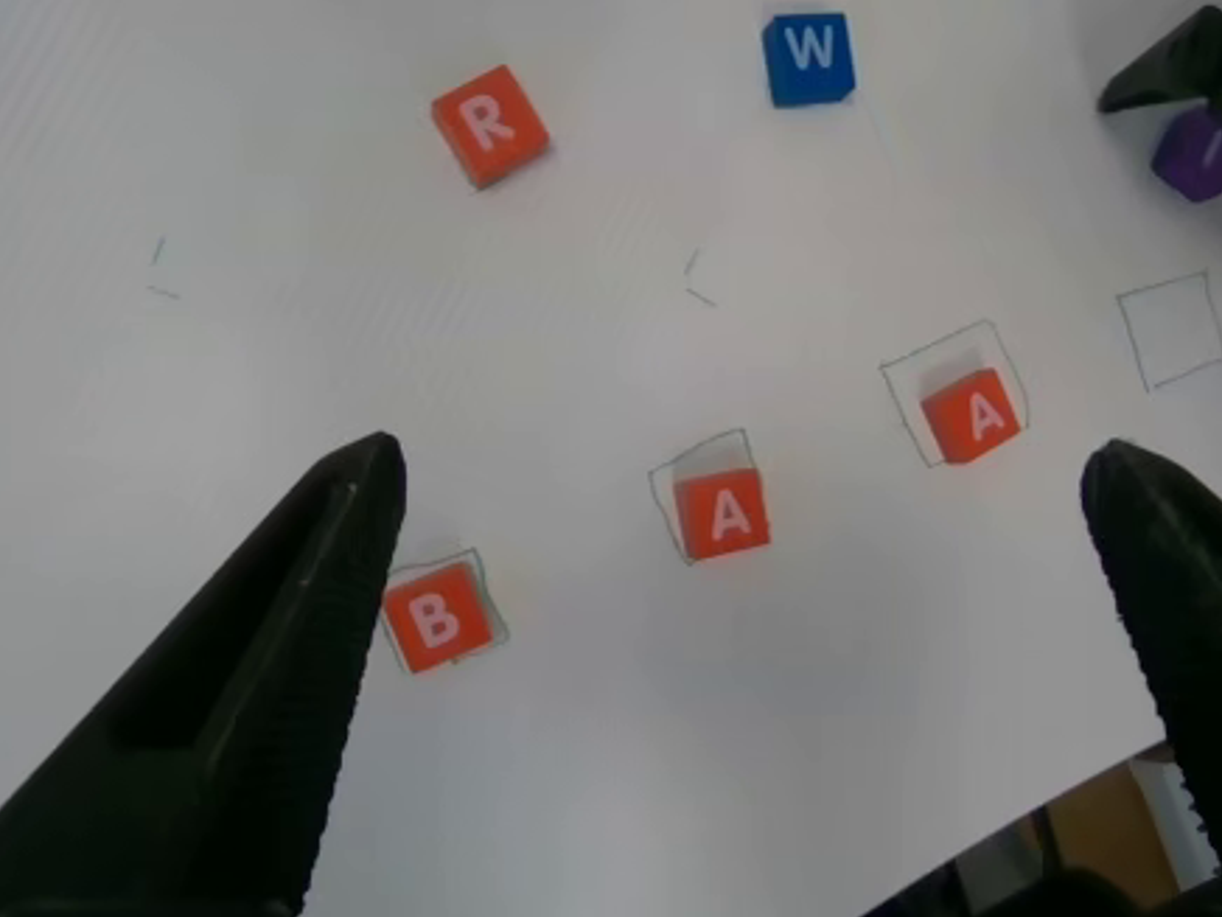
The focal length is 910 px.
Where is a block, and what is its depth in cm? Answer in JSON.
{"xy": [489, 119], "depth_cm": 31.0}
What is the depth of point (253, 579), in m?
0.09
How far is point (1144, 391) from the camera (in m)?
0.41
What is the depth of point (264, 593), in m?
0.09
